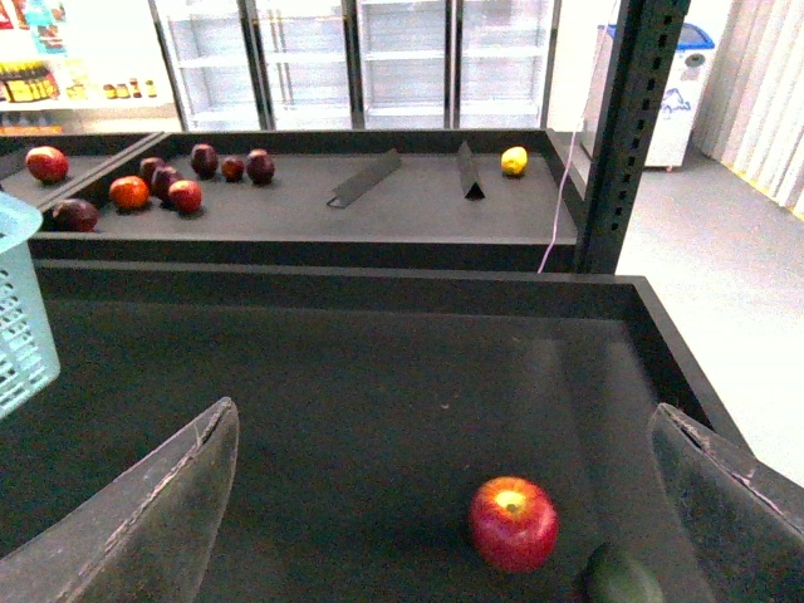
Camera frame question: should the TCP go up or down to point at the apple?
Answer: down
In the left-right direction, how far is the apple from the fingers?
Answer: 9.1 centimetres to the right
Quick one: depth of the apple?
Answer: 44.4 centimetres
